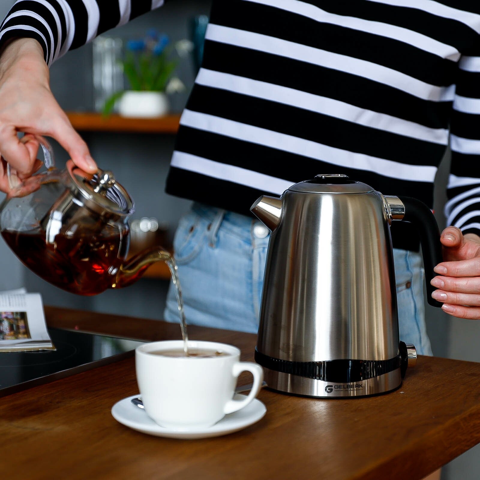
- What's the depth of the surface at (319, 130) in this frame?
A: 288.5 cm B: 138.3 cm
- B
- What's the depth of the white saucer in this frame?
A: 196.9 cm B: 135.6 cm C: 93.4 cm
- C
- What's the depth of the electric kettle at (337, 288) in this frame?
A: 155.5 cm B: 106.1 cm C: 227.9 cm
- B
